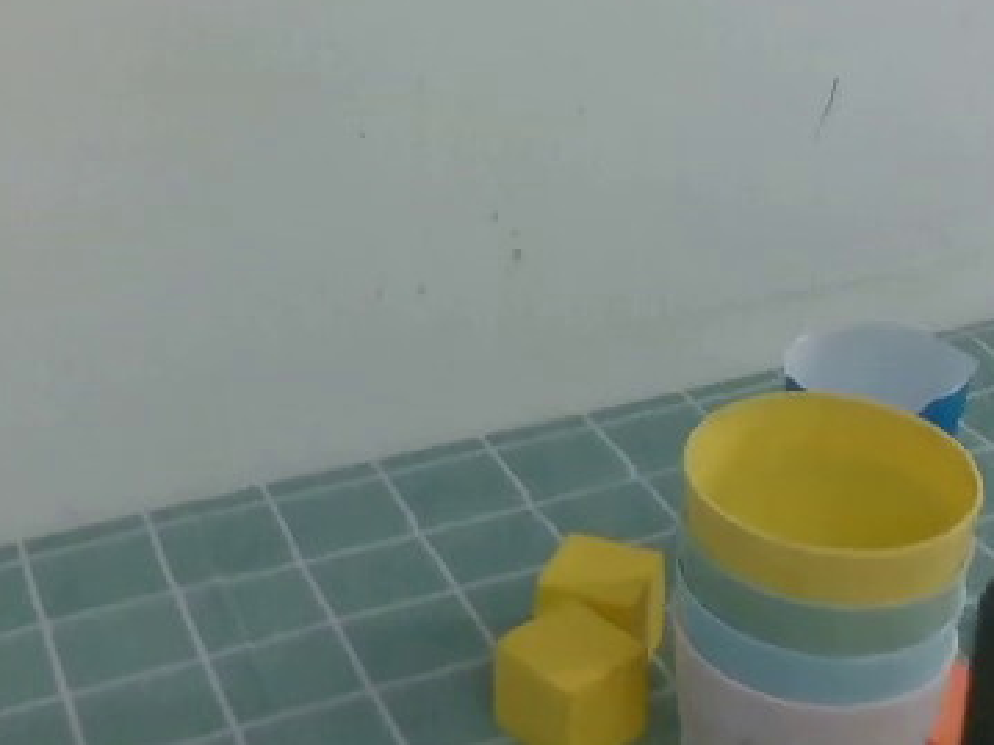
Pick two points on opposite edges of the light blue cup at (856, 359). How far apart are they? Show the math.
Physical span ≈ 5.5 cm
Edges: (794, 343), (968, 390)
Apparent span = √((968 − 794)² + (390 − 343)²) = 180 px
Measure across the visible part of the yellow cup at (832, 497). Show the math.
Physical span ≈ 7.5 cm
Edges: (687, 485), (979, 511)
Apparent span = √((979 − 687)² + (511 − 485)²) = 293 px
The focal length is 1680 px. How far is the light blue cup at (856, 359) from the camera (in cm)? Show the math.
Depth = focal length × physical span ÷ apparent span = 1680 × 5.5 ÷ 180 = 51.3 cm
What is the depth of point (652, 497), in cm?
68.5
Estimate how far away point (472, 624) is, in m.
0.611
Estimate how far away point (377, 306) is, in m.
0.692
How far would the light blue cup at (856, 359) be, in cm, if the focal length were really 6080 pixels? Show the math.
Depth = focal length × physical span ÷ apparent span = 6080 × 5.5 ÷ 180 = 185.8 cm
